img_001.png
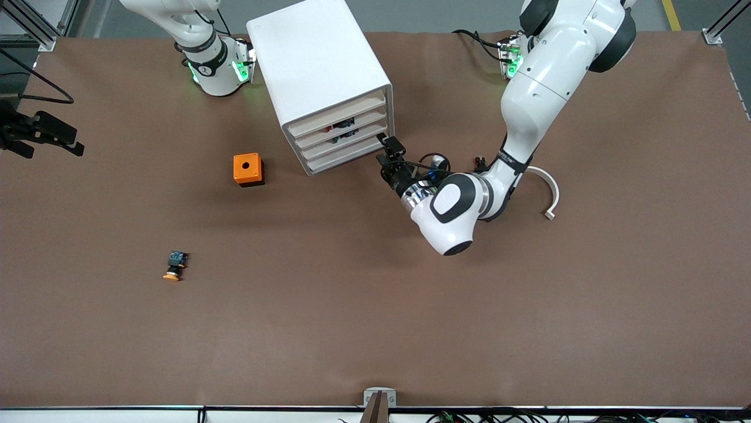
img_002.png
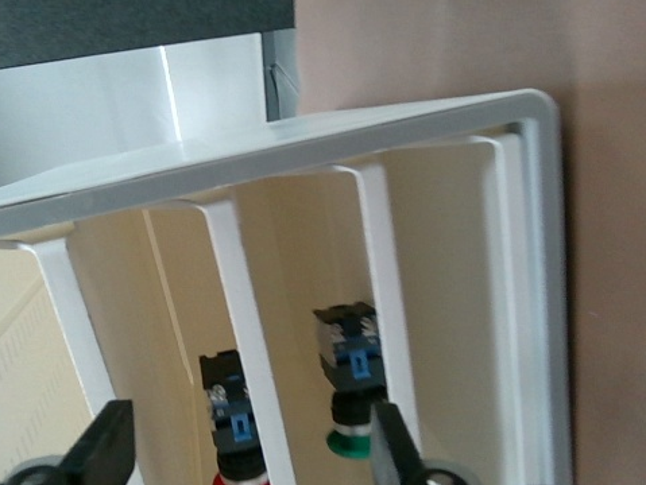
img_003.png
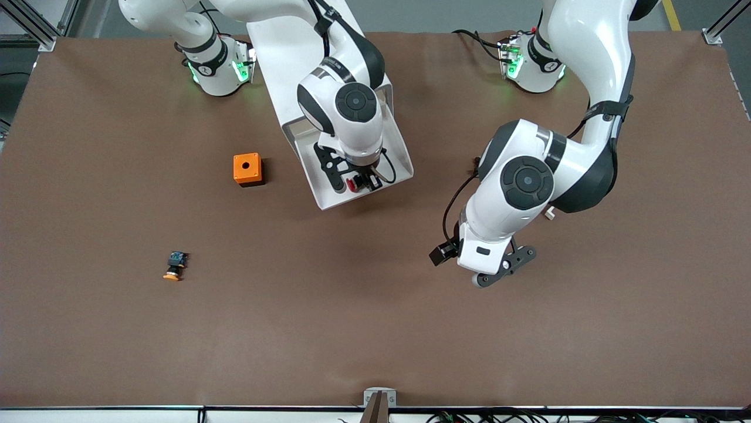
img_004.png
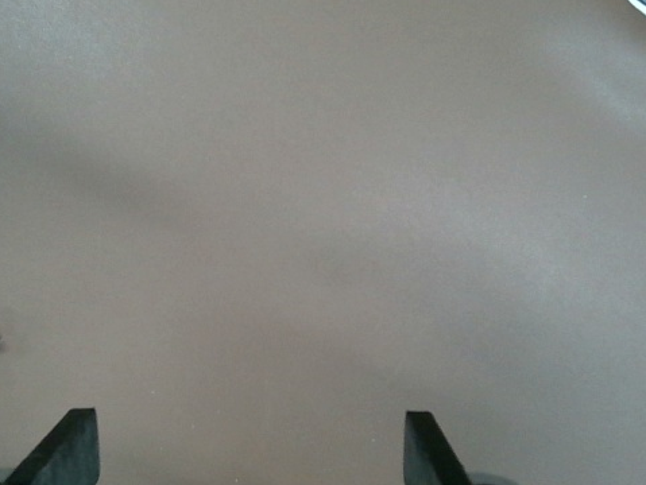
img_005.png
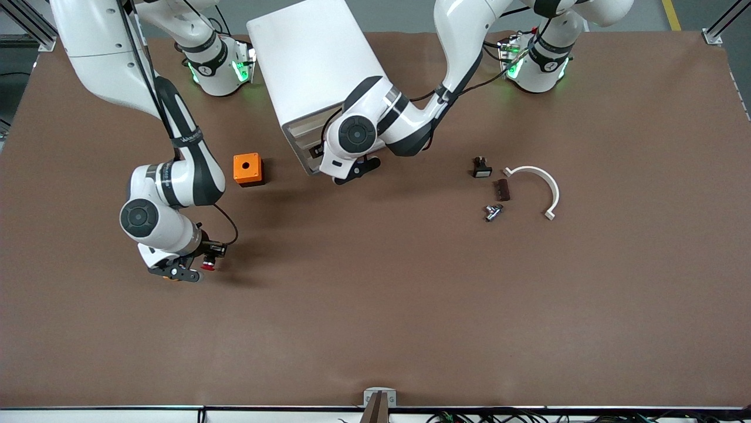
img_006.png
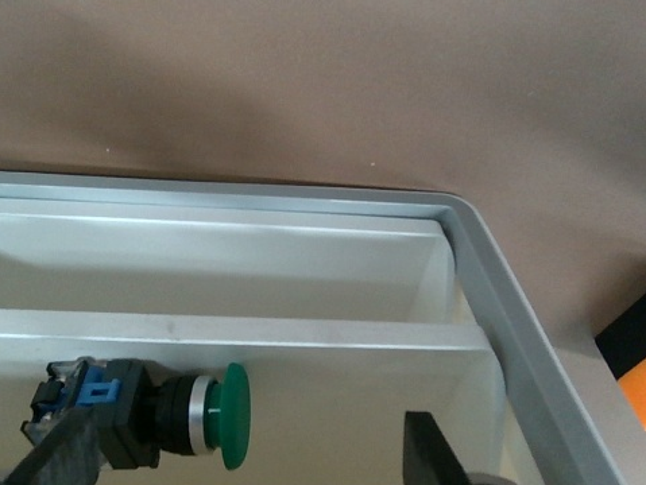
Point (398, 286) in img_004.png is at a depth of 411 mm.
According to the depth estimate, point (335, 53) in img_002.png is 533 mm from the camera.
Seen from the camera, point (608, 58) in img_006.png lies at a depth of 226 mm.
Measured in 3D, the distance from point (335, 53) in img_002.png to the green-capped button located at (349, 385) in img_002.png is 372 mm.
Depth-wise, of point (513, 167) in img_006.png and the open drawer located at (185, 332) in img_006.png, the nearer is the open drawer located at (185, 332) in img_006.png.
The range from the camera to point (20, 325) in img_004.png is 376 mm.
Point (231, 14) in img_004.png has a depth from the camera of 356 mm.
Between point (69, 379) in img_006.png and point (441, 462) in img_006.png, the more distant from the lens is point (69, 379) in img_006.png.
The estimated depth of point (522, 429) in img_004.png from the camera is 449 mm.
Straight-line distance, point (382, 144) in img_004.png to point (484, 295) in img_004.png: 145 mm.
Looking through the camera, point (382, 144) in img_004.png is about 388 mm away.
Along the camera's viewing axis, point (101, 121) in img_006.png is 229 mm out.
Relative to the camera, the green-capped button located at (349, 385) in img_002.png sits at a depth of 276 mm.
